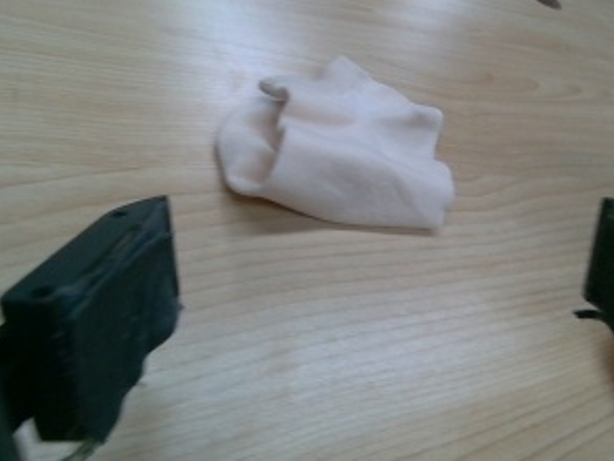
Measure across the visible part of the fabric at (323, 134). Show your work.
Actual size ≈ 9.8 cm
Edges: (239, 108), (449, 175)
Size in the image = √((449 - 239)² + (175 - 108)²) = 220 px
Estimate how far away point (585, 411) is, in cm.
16.8
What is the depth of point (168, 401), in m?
0.123
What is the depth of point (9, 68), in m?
0.175
